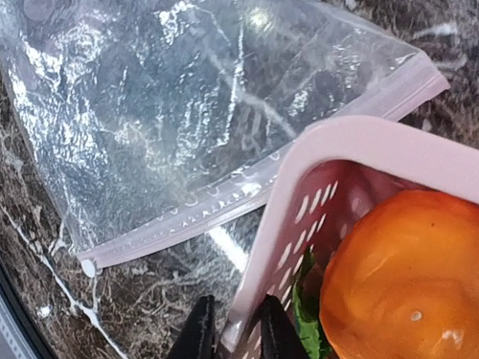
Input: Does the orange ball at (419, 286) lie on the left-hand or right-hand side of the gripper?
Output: Right
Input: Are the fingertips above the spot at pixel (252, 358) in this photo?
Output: Yes
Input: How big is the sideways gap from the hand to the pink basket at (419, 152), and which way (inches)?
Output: Right: 1.4 inches
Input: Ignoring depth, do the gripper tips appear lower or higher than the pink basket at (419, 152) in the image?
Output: Lower
